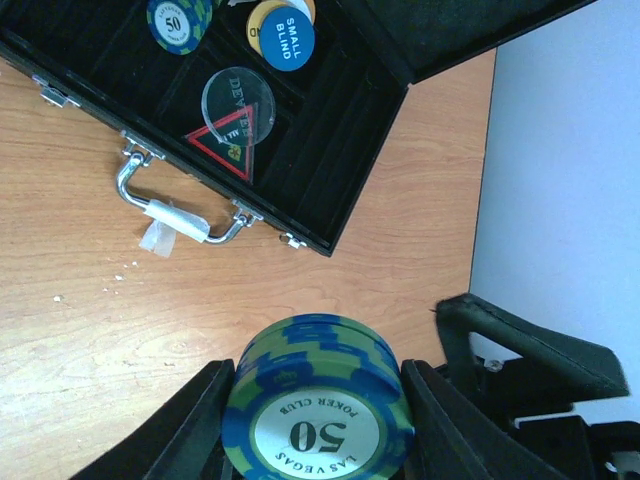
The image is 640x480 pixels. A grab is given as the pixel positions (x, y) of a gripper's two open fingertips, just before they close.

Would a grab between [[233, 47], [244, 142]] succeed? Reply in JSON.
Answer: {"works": false, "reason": "slips"}

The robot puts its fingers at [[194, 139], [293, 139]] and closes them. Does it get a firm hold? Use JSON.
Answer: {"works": false, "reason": "slips"}

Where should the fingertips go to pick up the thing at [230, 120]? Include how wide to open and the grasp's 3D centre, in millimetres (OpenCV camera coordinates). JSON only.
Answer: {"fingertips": [[191, 95], [278, 106]], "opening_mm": 75, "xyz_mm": [-63, -113, 314]}

